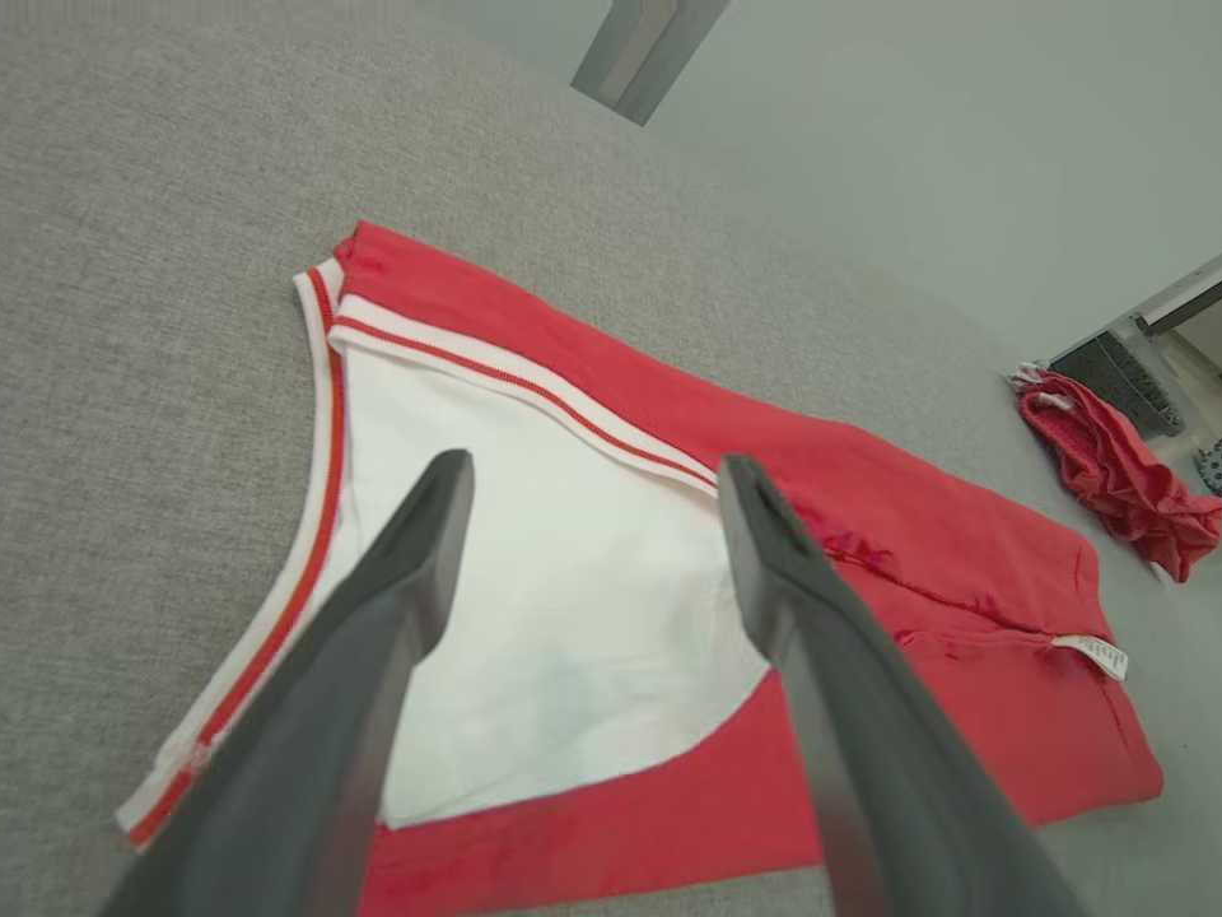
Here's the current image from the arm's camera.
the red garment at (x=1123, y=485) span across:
5.7 cm
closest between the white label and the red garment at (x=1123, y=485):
The white label
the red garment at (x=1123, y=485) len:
17.6 cm
